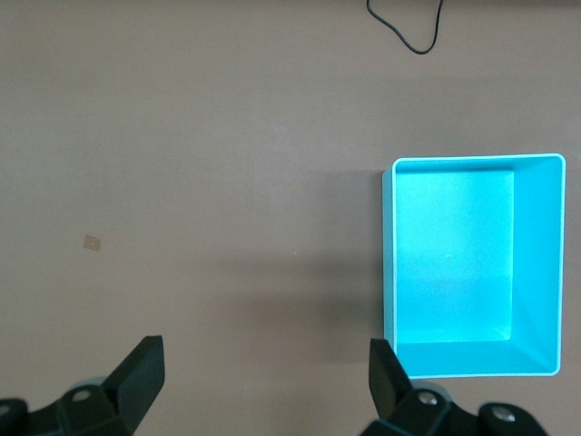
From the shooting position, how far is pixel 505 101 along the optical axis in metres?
0.577

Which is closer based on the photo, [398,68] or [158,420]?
[398,68]

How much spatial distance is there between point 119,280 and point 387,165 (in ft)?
1.651

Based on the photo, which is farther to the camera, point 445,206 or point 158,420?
point 158,420

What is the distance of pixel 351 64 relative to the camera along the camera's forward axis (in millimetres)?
578

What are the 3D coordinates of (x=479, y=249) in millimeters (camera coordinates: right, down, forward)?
(317, 51, 593)

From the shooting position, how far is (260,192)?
1.956 feet

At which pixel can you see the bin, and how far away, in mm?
(472, 263), 595 mm

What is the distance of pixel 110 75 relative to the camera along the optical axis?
587mm

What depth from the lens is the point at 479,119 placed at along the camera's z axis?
58.0 cm

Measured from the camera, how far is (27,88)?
0.591m

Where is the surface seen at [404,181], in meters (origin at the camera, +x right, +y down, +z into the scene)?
(0.187, -0.064, 0.587)

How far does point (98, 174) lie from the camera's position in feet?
1.968

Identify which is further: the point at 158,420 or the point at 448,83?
the point at 158,420

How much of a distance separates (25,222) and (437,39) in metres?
0.767

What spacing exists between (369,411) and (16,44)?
0.874 meters

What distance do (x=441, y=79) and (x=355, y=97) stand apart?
14.5 centimetres

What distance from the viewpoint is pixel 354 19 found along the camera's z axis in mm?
572
